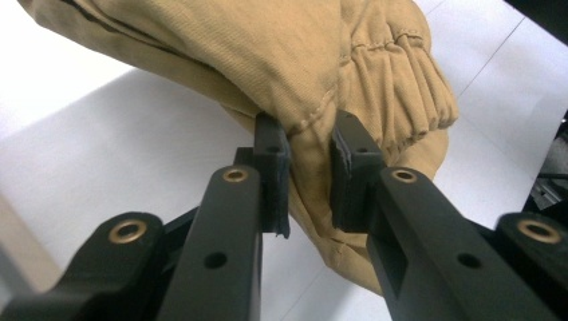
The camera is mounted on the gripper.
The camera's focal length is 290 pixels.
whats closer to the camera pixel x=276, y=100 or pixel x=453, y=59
pixel x=276, y=100

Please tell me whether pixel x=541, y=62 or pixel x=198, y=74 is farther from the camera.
pixel x=541, y=62

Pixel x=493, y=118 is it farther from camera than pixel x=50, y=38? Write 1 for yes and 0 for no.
1

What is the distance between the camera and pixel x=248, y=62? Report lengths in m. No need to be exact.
0.09 m

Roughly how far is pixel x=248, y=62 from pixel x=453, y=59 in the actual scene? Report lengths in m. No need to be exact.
0.33 m

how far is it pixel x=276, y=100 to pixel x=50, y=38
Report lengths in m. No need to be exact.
0.23 m

